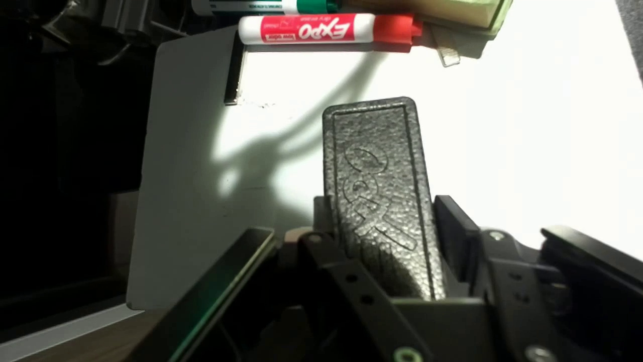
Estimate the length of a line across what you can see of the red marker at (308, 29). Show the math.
Physical span ≈ 12.2 cm
Edges: (238, 29), (421, 29)
Span in pixels = 421 - 238 = 183 px
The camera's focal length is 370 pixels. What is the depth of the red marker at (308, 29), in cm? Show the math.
Depth = focal length · physical span / span in pixels = 370 · 12.2 / 183 = 24.7 cm
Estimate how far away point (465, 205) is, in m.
0.20
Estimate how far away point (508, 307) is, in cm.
8.3
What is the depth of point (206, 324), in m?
0.08
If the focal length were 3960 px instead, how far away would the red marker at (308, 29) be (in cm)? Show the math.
Depth = focal length · physical span / span in pixels = 3960 · 12.2 / 183 = 264.0 cm
